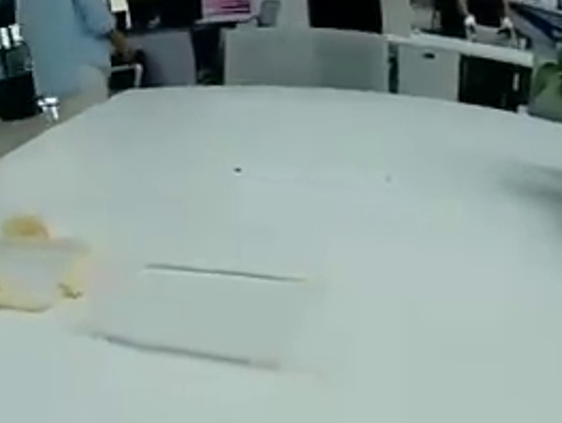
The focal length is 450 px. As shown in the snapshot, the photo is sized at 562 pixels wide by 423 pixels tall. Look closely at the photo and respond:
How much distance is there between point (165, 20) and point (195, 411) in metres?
4.962

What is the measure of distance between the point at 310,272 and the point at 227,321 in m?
0.101

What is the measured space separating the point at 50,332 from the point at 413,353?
0.300m

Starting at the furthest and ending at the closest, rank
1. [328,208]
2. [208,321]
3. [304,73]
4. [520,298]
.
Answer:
[304,73], [328,208], [520,298], [208,321]

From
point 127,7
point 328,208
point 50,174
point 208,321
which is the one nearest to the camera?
point 208,321

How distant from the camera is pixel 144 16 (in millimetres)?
4570

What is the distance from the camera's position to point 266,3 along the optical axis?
446.7 centimetres

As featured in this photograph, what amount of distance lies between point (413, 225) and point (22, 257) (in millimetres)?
441

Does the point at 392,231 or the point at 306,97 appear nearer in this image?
the point at 392,231

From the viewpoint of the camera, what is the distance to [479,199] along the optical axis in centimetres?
57.7

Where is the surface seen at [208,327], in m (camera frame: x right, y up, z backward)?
(-0.057, -0.093, -0.349)

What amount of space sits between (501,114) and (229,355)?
1.013 m

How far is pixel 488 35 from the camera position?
347.3 centimetres

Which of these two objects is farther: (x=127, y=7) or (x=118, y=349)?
(x=127, y=7)

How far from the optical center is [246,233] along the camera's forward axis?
19.07 inches

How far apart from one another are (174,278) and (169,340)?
86 mm

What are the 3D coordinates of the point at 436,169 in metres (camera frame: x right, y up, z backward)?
(0.242, 0.067, -0.661)

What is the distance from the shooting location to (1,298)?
0.362 meters

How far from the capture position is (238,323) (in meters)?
0.355

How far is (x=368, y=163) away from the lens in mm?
677

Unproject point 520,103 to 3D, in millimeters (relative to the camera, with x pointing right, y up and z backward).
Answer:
(1994, 900, -3224)

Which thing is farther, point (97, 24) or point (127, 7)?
point (127, 7)

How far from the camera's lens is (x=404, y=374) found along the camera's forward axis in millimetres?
309
